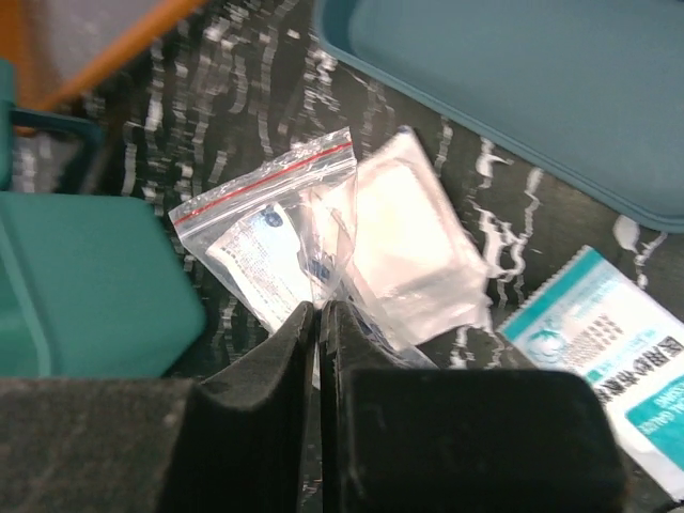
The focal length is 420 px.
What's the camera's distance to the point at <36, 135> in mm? 519 millimeters
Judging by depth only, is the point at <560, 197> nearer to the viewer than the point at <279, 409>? Nope
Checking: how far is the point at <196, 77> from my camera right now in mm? 335 millimeters
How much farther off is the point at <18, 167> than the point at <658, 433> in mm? 382 millimeters
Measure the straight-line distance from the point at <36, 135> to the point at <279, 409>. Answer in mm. 608 millimeters
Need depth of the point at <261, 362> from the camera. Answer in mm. 88 millimeters
